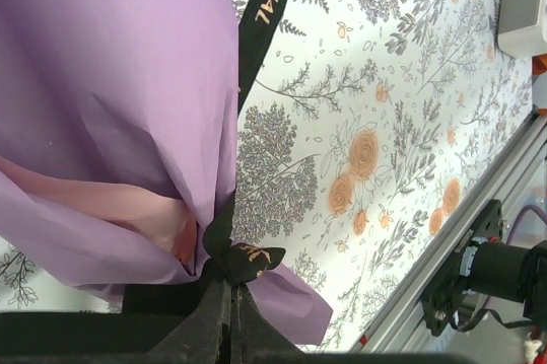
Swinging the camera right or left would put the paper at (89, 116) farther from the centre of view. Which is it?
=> right
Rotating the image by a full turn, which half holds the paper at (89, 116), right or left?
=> left
